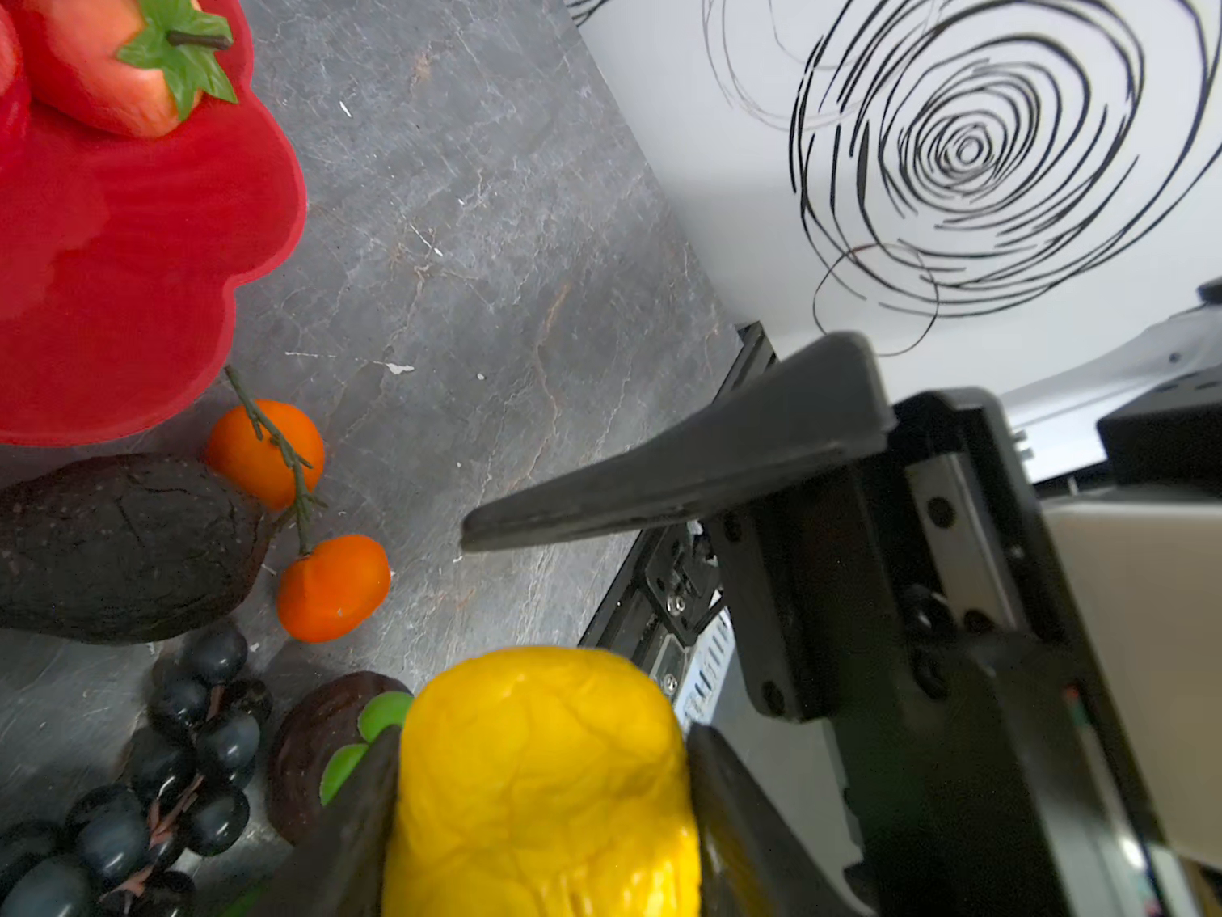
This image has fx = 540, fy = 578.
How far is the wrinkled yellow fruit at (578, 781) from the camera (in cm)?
8.0
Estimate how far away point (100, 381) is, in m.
0.174
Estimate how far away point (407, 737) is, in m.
0.082
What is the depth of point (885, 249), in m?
0.562
